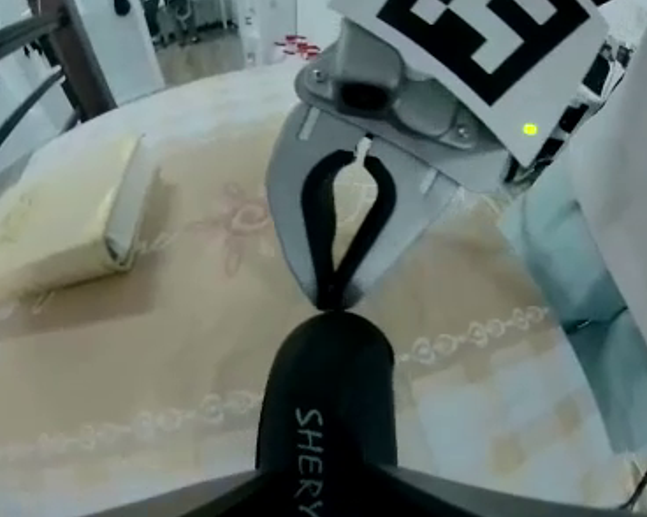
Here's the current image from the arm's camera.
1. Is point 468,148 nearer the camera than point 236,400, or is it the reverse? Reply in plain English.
Of point 236,400 and point 468,148, the one nearer the lens is point 468,148.
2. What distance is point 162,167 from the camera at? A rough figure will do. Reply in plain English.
The range from the camera to point 162,167 is 11 inches.
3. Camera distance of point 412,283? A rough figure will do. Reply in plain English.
Seen from the camera, point 412,283 lies at a depth of 8 inches.
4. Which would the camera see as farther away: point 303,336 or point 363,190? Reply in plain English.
When point 303,336 and point 363,190 are compared by camera distance, the farther is point 363,190.
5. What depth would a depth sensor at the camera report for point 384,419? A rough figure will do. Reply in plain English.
The estimated depth of point 384,419 from the camera is 4 inches.
